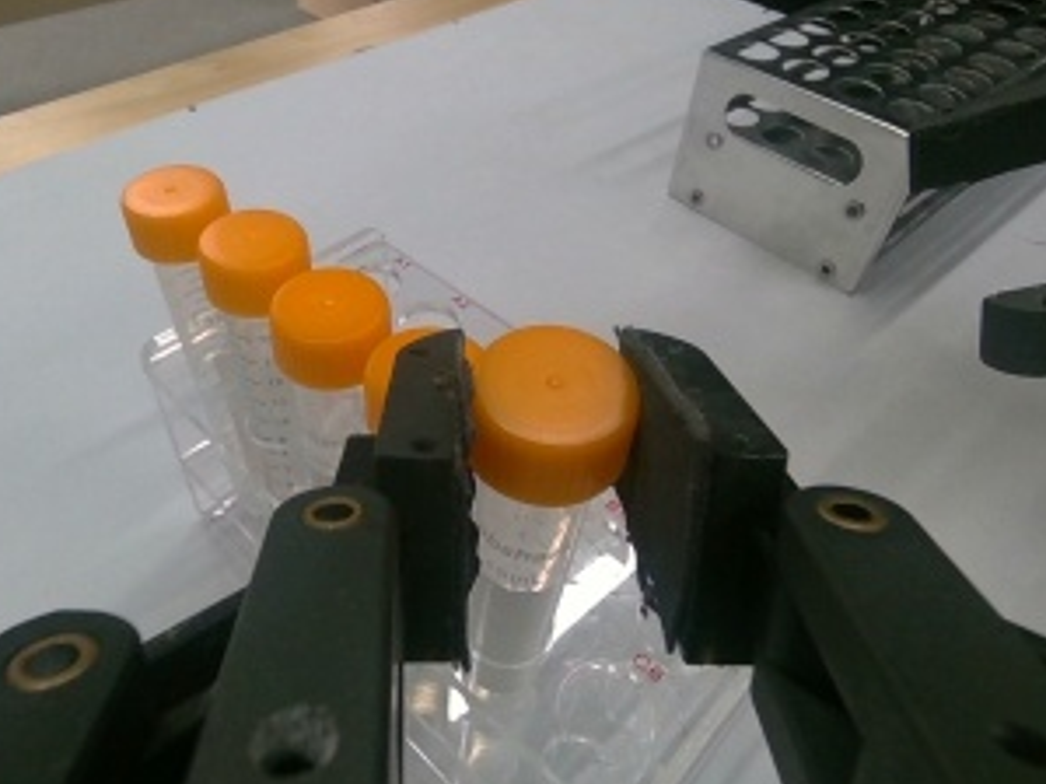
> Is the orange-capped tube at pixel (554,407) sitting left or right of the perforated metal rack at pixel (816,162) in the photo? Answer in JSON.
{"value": "left"}
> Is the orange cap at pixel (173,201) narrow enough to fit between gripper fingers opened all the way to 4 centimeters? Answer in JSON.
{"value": true}
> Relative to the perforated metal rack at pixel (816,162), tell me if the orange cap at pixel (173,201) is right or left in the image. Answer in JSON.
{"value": "left"}
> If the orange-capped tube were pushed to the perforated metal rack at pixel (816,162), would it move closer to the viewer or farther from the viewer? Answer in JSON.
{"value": "farther"}
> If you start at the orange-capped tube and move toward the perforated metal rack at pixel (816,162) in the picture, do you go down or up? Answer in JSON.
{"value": "up"}
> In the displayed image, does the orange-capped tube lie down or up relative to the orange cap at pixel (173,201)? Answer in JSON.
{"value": "down"}
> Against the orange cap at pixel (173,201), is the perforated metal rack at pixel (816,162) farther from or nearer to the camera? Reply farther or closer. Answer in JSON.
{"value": "farther"}
